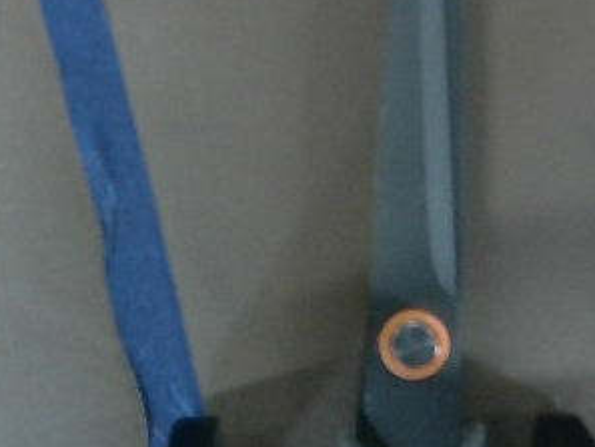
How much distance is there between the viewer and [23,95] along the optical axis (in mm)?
148

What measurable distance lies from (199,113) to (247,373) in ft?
0.144

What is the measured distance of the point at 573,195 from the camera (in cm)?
14.6

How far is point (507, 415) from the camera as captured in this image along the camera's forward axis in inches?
6.10

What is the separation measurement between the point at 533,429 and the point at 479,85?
2.21 inches

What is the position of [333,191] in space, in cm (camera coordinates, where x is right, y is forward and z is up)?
(0.6, 14.9, 0.5)

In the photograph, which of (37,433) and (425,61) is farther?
(37,433)

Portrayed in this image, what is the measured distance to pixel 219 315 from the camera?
154 mm

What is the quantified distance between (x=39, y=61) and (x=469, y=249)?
2.96 inches

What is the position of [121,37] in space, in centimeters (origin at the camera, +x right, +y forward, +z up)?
(-2.8, 14.5, 3.0)

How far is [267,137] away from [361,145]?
0.015 metres

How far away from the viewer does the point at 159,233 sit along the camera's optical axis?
15.2 centimetres

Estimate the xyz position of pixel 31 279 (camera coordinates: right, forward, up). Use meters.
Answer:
(-0.044, 0.155, -0.009)

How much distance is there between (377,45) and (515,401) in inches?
2.45

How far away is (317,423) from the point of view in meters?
0.157

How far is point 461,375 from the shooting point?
14.7 cm

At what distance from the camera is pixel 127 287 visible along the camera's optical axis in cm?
15.4

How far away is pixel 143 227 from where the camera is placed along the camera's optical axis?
15.2cm

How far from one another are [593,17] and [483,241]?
0.128 ft
